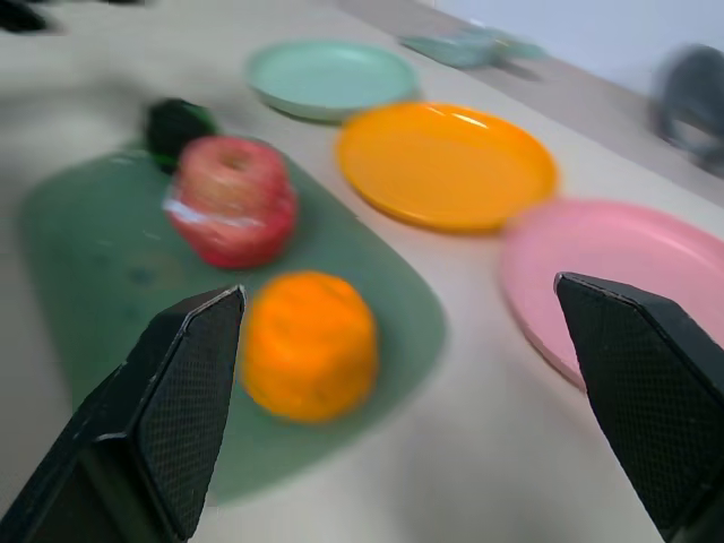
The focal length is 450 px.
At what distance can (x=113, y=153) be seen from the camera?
0.381 meters

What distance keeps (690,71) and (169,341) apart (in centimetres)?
63.4

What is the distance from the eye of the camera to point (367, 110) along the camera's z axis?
460 millimetres

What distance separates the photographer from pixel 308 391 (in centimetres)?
20.8

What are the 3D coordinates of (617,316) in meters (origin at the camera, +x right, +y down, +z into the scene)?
(0.047, 0.008, 0.080)

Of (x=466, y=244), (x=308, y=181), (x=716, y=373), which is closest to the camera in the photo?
(x=716, y=373)

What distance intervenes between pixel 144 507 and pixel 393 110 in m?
0.459

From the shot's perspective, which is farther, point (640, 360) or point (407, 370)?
point (407, 370)

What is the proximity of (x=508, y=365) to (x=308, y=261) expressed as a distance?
145 millimetres

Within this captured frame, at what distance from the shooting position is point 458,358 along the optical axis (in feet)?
0.855

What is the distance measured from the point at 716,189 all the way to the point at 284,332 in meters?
0.443

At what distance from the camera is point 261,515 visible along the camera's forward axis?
0.635 feet

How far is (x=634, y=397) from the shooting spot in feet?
0.246

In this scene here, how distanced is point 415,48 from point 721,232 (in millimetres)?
433

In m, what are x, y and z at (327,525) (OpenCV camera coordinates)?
(-0.012, 0.111, 0.193)

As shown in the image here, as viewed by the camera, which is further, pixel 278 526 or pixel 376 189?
pixel 376 189

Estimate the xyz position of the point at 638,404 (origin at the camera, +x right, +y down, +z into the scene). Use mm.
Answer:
(47, 22, 74)

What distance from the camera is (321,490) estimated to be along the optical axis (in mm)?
202

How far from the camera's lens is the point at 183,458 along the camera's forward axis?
68 millimetres

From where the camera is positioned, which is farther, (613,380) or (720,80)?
(720,80)

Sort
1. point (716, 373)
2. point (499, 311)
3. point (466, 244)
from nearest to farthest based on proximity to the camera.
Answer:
1. point (716, 373)
2. point (499, 311)
3. point (466, 244)

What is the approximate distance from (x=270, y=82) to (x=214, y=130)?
200mm

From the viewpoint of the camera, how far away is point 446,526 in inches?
7.69
